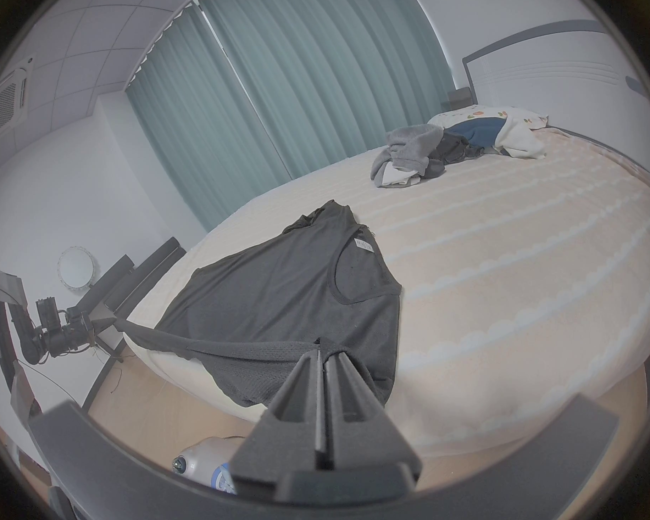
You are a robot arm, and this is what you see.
1. In the actual world, the spot at x=437, y=203 is how far from the spot at x=246, y=249? Give it in m. Format: JSON
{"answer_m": 0.5}
2. In the actual world, the spot at x=415, y=262 is how far from the spot at x=200, y=104? Give it in m. Format: JSON
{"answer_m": 2.4}
3. In the actual world, the spot at x=328, y=130 is how far from the spot at x=205, y=212? Give it in m. Format: JSON
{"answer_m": 2.0}
4. Let me know the depth of the spot at x=205, y=212. Give it in m. Format: JSON
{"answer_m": 2.2}
5. Say which is nearer to the lens: the spot at x=246, y=249 or the spot at x=328, y=130. Format: JSON
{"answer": "spot at x=246, y=249"}
6. I want to know how far the spot at x=415, y=262 is from the camera. Give it in m. Format: JSON
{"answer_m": 0.2}
